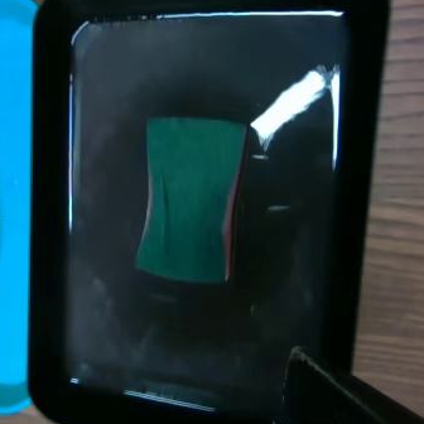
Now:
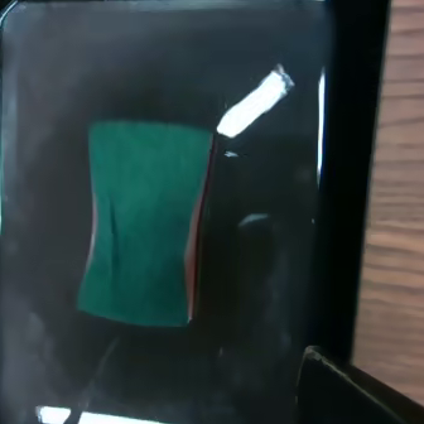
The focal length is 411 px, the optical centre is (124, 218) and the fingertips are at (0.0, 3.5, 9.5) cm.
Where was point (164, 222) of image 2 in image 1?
[207, 199]
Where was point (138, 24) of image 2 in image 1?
[186, 39]
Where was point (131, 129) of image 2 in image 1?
[181, 123]
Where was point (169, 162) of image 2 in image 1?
[211, 150]
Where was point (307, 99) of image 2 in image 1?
[327, 98]
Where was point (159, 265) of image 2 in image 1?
[202, 233]
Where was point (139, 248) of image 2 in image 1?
[186, 219]
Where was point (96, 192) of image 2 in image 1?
[151, 175]
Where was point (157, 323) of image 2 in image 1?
[200, 280]
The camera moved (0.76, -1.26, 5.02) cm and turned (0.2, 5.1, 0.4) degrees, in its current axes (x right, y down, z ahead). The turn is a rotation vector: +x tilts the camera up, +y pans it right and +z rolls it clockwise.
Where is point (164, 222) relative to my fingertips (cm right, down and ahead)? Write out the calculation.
Same point in image 1: (207, 199)
Lens distortion: small
Corrected for the turn = (207, 199) rotated by (-0.2, -5.1, -0.4) degrees = (169, 200)
Shift in y = 200 - 222 = -22 px
Pixels from centre = 200 - 218 = -18 px
Depth = (focal length × move down - pixels from centre × move ahead) / shift = (411 × (-1.26) - (-18) × 5.02) / (-22) = (-517.86 - (-90.36)) / (-22) = -427.5 / (-22) = 19.4 cm
Right of the camera = (x - centre x) × depth / focal length = (164 - 124) × 19.4 / 411 = 1.9 cm
Down from the camera = (y - centre y) × depth / focal length = (222 - 218) × 19.4 / 411 = 0.2 cm
From the fingertips = (right, down, depth) - fingertips = (1.9, 0.2, 19.4) - (0.0, 3.5, 9.5) = (1.9, -3.3, 9.9) cm
Between the fingers? no
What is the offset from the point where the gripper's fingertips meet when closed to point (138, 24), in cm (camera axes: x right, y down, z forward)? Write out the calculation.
Same point in image 1: (186, 39)
Lens distortion: small
Corrected for the turn = (186, 39) rotated by (-0.2, -5.1, -0.4) degrees = (148, 42)
Shift in y = 42 - 24 = 18 px
Pixels from centre = 42 - 218 = -176 px
Depth = (focal length × move down - pixels from centre × move ahead) / shift = (411 × (-1.26) - (-176) × 5.02) / 18 = (-517.86 - (-883.52)) / 18 = 365.66 / 18 = 20.3 cm
Right of the camera = (x - centre x) × depth / focal length = (138 - 124) × 20.3 / 411 = 0.7 cm
Down from the camera = (y - centre y) × depth / focal length = (24 - 218) × 20.3 / 411 = -9.6 cm
From the fingertips = (right, down, depth) - fingertips = (0.7, -9.6, 20.3) - (0.0, 3.5, 9.5) = (0.7, -13.1, 10.8) cm
Between the fingers? no
